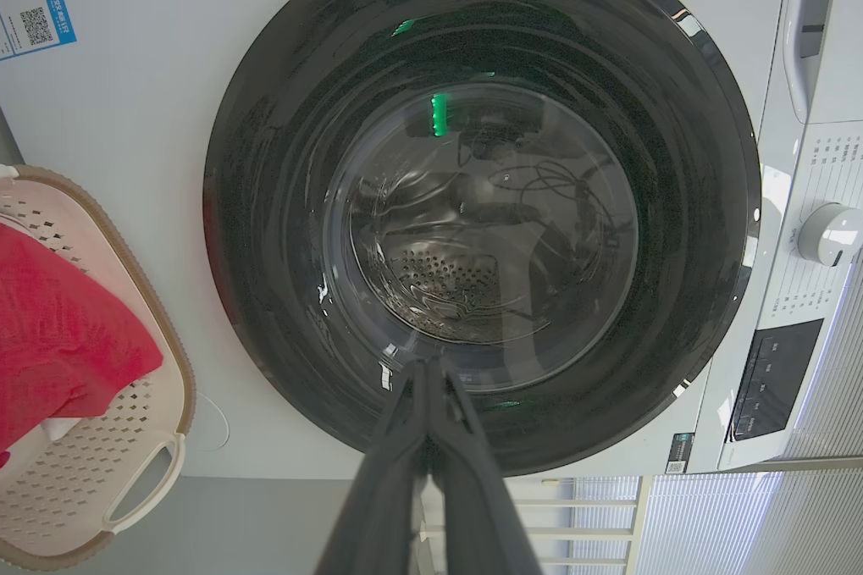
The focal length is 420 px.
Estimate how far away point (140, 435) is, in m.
0.403
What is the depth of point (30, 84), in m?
0.341
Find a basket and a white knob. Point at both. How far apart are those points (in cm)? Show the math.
Basket: at (31, 515), depth ≈ 32.8 cm
White knob: at (833, 229), depth ≈ 31.8 cm
Difference across the image ≈ 69.6 cm
Depth difference = 32.8 - 31.8 = 1.0 cm
Distance = sqrt(difference across the image^2 + depth difference^2) = sqrt(69.6^2 + 1.0^2) = 69.6 cm
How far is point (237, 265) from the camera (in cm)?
36.1
